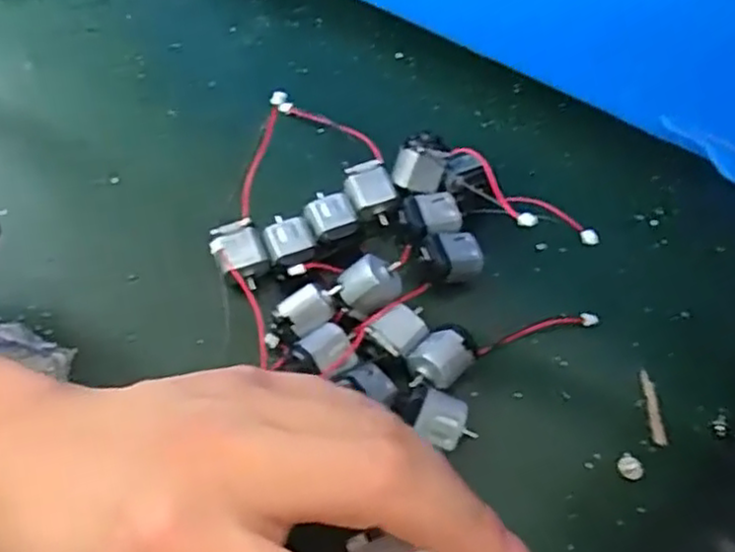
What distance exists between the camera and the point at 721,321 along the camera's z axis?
28.9 centimetres

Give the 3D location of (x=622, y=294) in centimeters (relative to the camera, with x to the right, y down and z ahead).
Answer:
(10.4, 0.8, 29.1)

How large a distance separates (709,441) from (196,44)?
0.914 ft

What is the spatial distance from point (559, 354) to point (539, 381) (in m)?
0.01

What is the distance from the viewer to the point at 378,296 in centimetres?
26.6

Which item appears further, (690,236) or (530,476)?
(690,236)

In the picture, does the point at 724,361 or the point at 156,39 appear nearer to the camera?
the point at 724,361

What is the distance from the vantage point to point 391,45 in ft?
1.09

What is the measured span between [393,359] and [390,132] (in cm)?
11.2

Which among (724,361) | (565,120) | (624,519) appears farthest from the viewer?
(565,120)

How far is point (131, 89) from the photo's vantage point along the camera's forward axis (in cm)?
32.5

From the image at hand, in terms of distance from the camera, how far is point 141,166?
30.7cm

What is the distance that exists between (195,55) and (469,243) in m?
0.16

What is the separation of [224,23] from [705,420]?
0.27 m

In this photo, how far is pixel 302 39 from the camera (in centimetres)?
33.8

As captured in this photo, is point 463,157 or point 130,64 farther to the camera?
point 130,64

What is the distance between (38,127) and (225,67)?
89 mm

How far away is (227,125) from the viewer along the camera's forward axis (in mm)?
311

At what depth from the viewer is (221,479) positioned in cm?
15.1

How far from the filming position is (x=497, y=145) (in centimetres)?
31.8

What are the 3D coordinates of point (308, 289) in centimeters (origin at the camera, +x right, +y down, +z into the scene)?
(-2.2, 0.5, 26.1)

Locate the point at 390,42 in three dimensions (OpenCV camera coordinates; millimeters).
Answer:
(11, -111, 332)

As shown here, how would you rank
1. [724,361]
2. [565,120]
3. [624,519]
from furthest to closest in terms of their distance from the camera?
[565,120], [724,361], [624,519]
